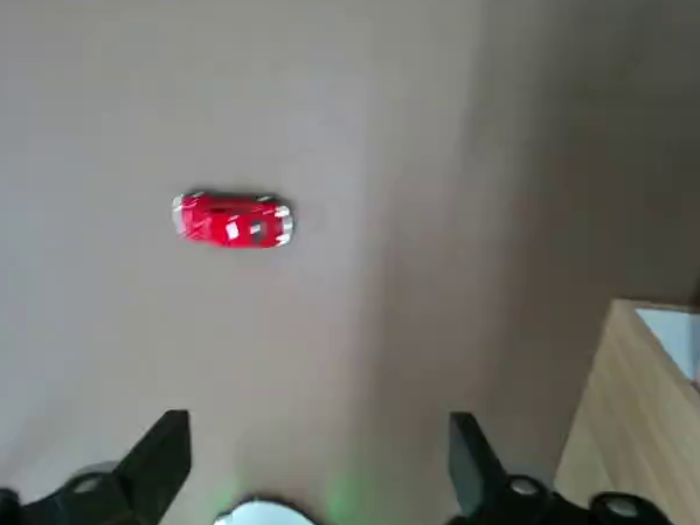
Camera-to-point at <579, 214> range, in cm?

39.4 centimeters

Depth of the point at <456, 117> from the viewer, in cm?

37.9 centimeters

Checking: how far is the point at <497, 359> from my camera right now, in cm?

46.9 centimeters

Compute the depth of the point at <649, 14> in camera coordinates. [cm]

32.8 centimeters

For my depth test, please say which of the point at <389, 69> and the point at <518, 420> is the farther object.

the point at <518, 420>

